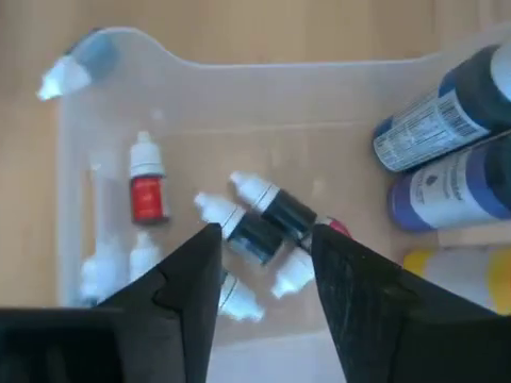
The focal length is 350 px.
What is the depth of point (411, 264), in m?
0.187
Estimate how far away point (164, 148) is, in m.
0.194
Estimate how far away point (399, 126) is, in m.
0.179
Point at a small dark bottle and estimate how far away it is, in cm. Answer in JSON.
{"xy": [504, 180], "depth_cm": 12.9}
